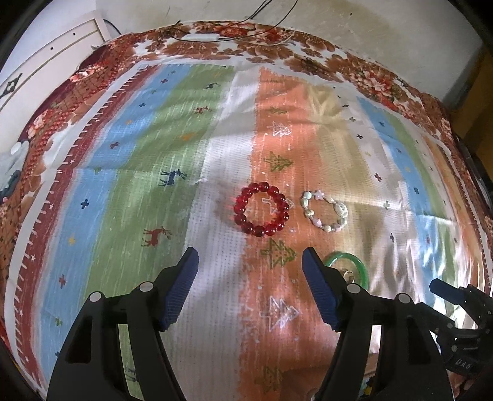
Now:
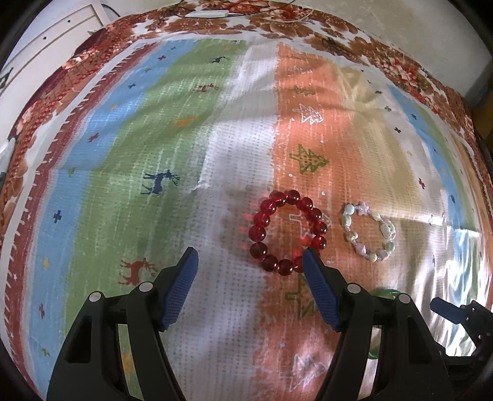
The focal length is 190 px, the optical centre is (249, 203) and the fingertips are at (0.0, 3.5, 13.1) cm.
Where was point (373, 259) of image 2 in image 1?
[327, 229]
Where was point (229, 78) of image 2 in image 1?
[220, 102]
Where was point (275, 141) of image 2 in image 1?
[253, 149]
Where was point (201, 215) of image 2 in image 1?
[202, 198]
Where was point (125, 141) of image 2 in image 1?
[143, 149]
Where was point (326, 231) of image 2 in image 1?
[288, 209]
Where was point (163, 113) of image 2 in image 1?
[171, 130]
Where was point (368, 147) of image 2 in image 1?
[327, 151]
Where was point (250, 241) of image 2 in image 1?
[234, 214]
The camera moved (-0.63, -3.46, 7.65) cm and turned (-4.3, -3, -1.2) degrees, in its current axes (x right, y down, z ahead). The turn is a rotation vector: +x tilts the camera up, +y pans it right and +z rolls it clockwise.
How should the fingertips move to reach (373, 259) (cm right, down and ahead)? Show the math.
In image 1: (327, 229)
Lens distortion: too large to triangulate
Depth: about 14.8 cm
Right of the camera: about 11.8 cm
Down from the camera: about 5.3 cm
Offset = (right, down, depth) - fingertips = (11.8, 5.3, 14.8) - (0.0, 3.5, 13.1) = (11.8, 1.8, 1.7) cm
Between the fingers? no
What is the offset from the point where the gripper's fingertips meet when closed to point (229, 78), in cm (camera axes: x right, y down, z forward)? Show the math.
In image 1: (220, 102)
Lens distortion: too large to triangulate
Depth: about 24.0 cm
Right of the camera: about -3.1 cm
Down from the camera: about -18.9 cm
Offset = (right, down, depth) - fingertips = (-3.1, -18.9, 24.0) - (0.0, 3.5, 13.1) = (-3.1, -22.4, 10.9) cm
Between the fingers? no
